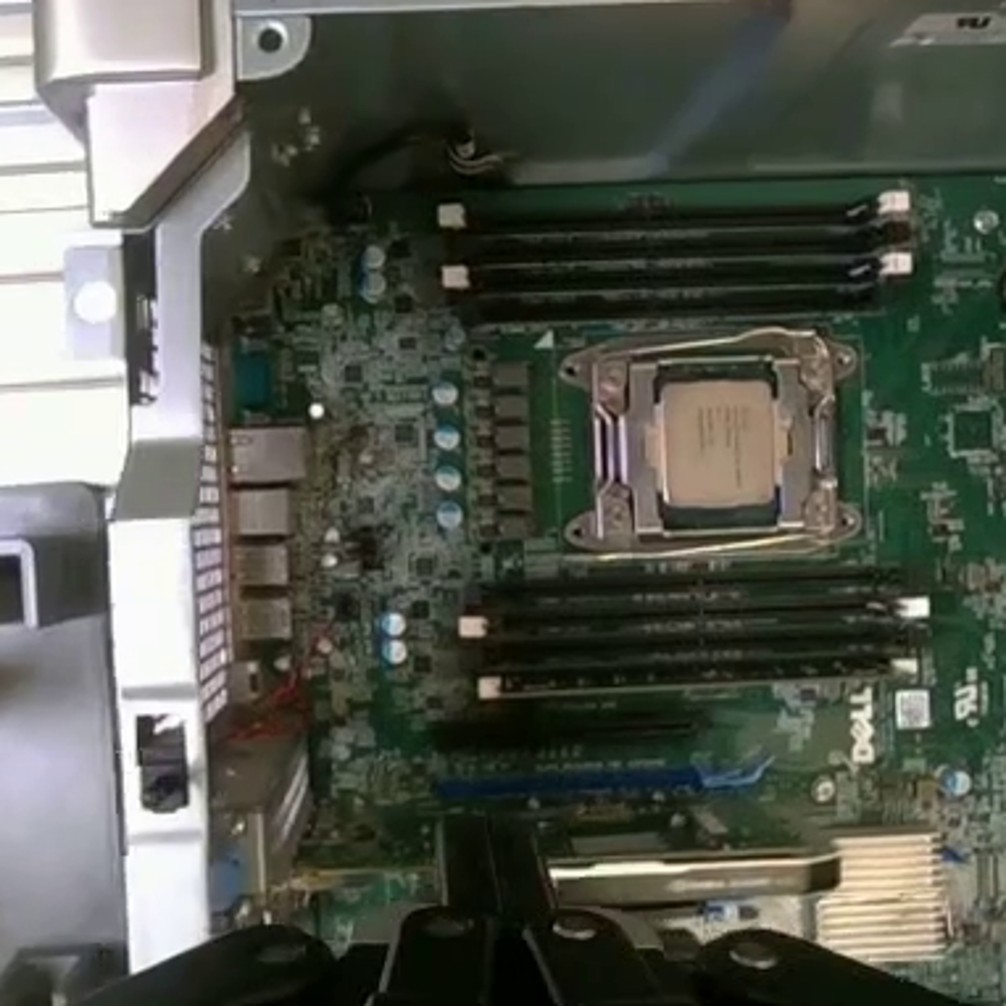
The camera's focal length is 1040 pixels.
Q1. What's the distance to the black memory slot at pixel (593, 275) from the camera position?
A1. ~35.4 cm

